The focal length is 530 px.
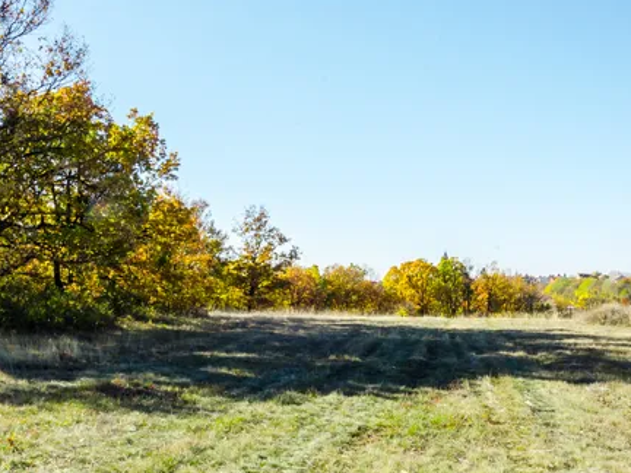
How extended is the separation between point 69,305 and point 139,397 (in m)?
11.8

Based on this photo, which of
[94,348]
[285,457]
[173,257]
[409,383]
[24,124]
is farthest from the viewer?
[173,257]

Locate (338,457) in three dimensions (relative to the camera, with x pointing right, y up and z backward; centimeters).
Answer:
(28, -283, -674)

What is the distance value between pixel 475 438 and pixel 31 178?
57.4 feet

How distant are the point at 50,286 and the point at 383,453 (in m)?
17.7

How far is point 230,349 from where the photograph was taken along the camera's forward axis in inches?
653

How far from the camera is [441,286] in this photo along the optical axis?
78118 mm

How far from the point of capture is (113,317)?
22.1 metres

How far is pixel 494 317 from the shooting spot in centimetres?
4022

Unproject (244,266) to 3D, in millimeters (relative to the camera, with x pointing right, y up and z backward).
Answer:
(-7600, -3223, -55738)

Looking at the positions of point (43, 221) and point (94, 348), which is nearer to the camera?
point (94, 348)

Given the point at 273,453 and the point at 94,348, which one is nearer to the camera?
the point at 273,453

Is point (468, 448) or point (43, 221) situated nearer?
point (468, 448)

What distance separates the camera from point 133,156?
2136cm

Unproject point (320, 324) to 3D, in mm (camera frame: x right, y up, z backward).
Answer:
(209, -4669, -27886)

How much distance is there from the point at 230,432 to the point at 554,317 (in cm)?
3256

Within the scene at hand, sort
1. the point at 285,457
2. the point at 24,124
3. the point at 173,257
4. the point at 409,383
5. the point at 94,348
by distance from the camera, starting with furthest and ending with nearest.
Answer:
the point at 173,257
the point at 24,124
the point at 94,348
the point at 409,383
the point at 285,457

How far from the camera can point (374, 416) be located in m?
8.78

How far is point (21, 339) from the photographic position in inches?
620

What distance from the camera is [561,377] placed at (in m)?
12.6

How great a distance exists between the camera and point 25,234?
19126 millimetres

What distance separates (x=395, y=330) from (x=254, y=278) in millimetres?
33510

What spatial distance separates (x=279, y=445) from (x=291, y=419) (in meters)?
1.35
